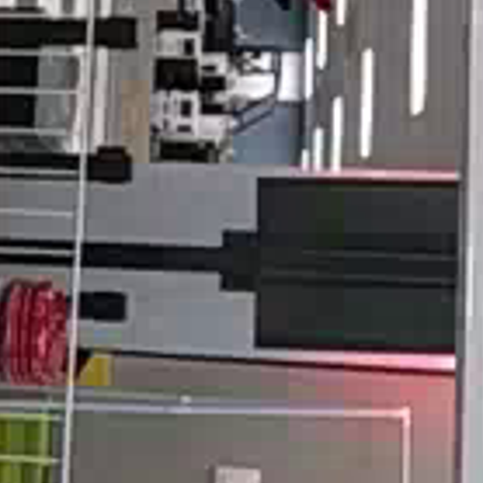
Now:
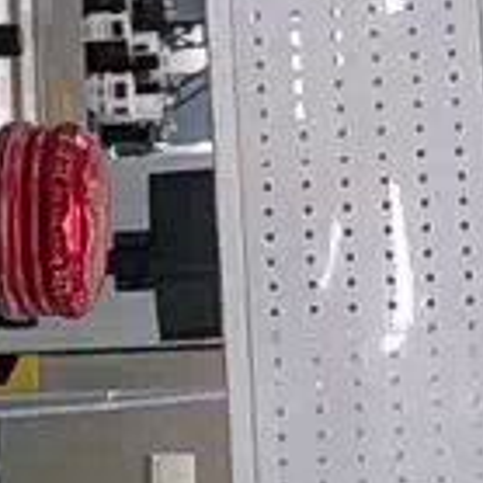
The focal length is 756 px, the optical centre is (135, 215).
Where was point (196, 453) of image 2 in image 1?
[262, 470]
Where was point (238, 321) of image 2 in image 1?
[480, 294]
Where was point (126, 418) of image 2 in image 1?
[197, 426]
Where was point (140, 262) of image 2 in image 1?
[248, 262]
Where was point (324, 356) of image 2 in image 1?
out of view
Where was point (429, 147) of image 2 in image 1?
out of view
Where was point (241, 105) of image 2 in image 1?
out of view
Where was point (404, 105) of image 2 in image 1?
out of view
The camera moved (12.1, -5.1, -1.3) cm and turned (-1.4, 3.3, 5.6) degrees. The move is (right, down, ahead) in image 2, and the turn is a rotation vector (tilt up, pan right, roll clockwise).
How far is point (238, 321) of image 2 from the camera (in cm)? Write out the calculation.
In image 1: (480, 294)
Lens distortion: small
Without the rotation = (480, 294) rotated by (1.4, -3.3, -5.6) degrees = (433, 243)
Disparity in x = 433 - 238 = 195 px
Pixels from centre = 433 - 135 = 298 px
Depth = (focal length * move right - pixels from centre * move ahead) / disparity = (756 * 12.1 - 298 * (-1.3)) / 195 = (9147.6 - (-387.4)) / 195 = 9535 / 195 = 48.9 cm
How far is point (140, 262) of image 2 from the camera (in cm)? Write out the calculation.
In image 1: (248, 262)
Lens distortion: small
Without the rotation = (248, 262) rotated by (1.4, -3.3, -5.6) degrees = (207, 234)
Disparity in x = 207 - 140 = 67 px
Pixels from centre = 207 - 135 = 72 px
Depth = (focal length * move right - pixels from centre * move ahead) / disparity = (756 * 12.1 - 72 * (-1.3)) / 67 = (9147.6 - (-93.6)) / 67 = 9241.2 / 67 = 137.9 cm
